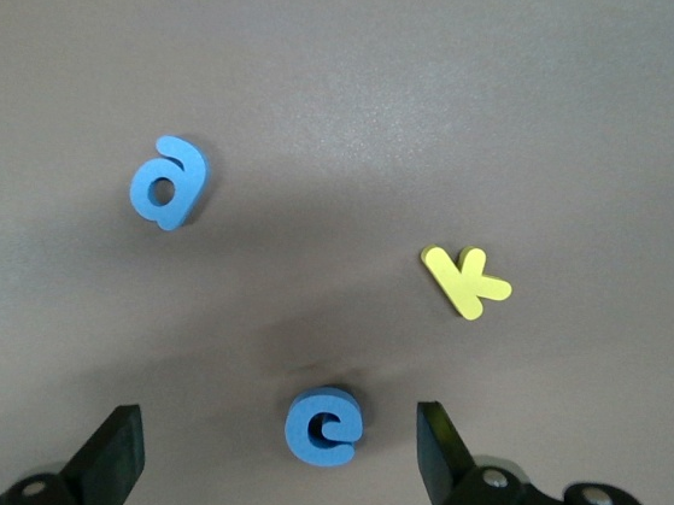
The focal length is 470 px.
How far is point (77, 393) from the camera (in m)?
0.192
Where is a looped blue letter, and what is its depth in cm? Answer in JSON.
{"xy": [183, 163], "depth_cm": 17.4}
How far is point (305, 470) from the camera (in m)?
0.198
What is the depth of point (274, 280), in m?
0.187
